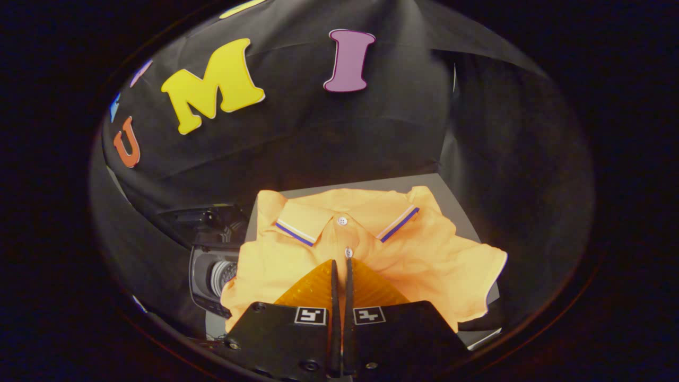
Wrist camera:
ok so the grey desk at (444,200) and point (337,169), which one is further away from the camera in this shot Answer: The farther one is point (337,169).
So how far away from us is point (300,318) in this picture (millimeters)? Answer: Maybe 56 mm.
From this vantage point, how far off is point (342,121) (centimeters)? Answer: Estimated at 54.4 cm.
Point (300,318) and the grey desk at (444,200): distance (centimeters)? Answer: It's about 29.0 cm.
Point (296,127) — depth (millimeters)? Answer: It's about 526 mm away.
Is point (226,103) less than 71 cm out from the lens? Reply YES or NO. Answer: YES
